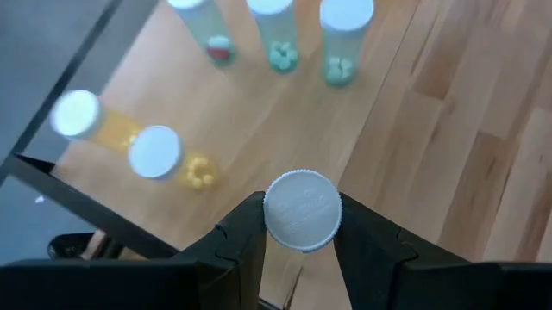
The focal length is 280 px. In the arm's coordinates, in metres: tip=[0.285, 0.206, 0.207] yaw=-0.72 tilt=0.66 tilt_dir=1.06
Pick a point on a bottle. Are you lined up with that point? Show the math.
Bottle: pixel (301, 211)
Going straight down, the gripper lands at: (303, 206)
Error right in the picture: about 0.000 m
Error up in the picture: about -0.004 m
Picture right, in the arm's axes = (cos(yaw), sin(yaw)) = (cos(-0.72), sin(-0.72)) = (0.752, -0.659)
Picture up, in the arm's axes = (-sin(yaw), cos(yaw)) = (0.659, 0.752)
Move = error right * picture right + error up * picture up = 0.000 * (0.752, -0.659) + (-0.004) * (0.659, 0.752) = (-0.003, -0.003) m
Goal = tip + move = (0.285, 0.206) + (-0.003, -0.003) = (0.282, 0.203) m
Length of the move = sqrt((-0.003)^2 + (-0.003)^2) = 0.004 m
Lined up (within 0.02 m)? 0.004 < 0.02, so yes
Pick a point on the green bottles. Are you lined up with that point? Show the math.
Green bottles: pixel (346, 21)
Going straight down, the gripper lands at: (303, 206)
Error right in the picture: about 0.023 m
Error up in the picture: about 0.092 m
Picture right, in the arm's axes = (cos(yaw), sin(yaw)) = (cos(-0.72), sin(-0.72)) = (0.752, -0.659)
Picture up, in the arm's axes = (-sin(yaw), cos(yaw)) = (0.659, 0.752)
Move = error right * picture right + error up * picture up = 0.023 * (0.752, -0.659) + 0.092 * (0.659, 0.752) = (0.078, 0.054) m
Goal = tip + move = (0.285, 0.206) + (0.078, 0.054) = (0.363, 0.260) m
Length of the move = sqrt(0.078^2 + 0.054^2) = 0.095 m
Lined up (within 0.02 m)? 0.095 >= 0.02, so no
